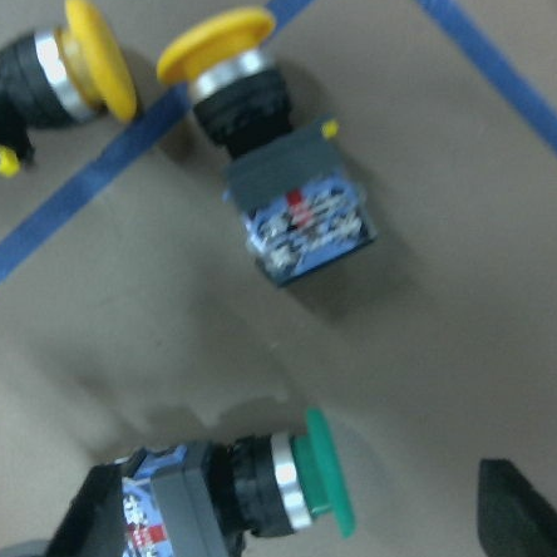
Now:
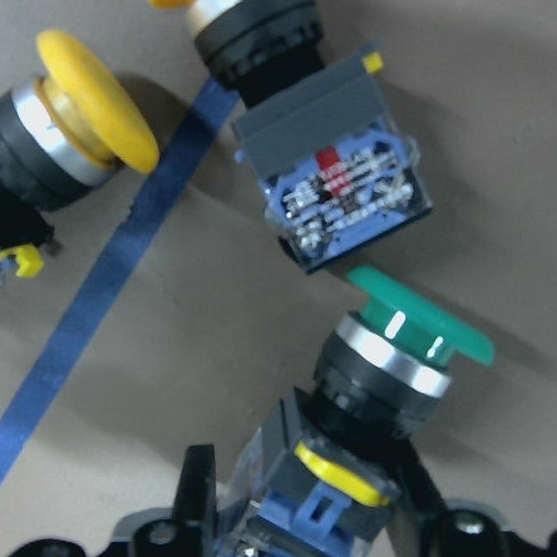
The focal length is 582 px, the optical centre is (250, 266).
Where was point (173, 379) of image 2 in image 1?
[97, 298]
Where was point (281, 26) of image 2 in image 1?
moved
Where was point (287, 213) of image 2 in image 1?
moved
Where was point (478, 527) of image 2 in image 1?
on the gripper
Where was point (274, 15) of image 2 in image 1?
moved
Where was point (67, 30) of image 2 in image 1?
out of view
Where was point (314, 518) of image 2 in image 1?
on the gripper
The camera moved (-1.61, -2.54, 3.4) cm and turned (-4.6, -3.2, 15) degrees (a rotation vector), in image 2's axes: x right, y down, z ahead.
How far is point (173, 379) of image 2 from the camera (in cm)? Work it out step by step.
In image 1: (97, 298)
Lens distortion: small
Corrected for the turn = (97, 298) rotated by (4.6, 3.2, -15) degrees = (139, 285)
Disparity in y = 285 − 379 = -94 px
Pixels from centre = 285 − 266 = 19 px
Depth = (focal length × move down − pixels from centre × move ahead) / disparity = (582 × (-2.54) − 19 × 3.4) / (-94) = (-1478.28 − 64.6) / (-94) = -1542.88 / (-94) = 16.4 cm
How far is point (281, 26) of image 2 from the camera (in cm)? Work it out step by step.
In image 1: it moved, so can't triangulate
Estimated depth ≈ 12.9 cm
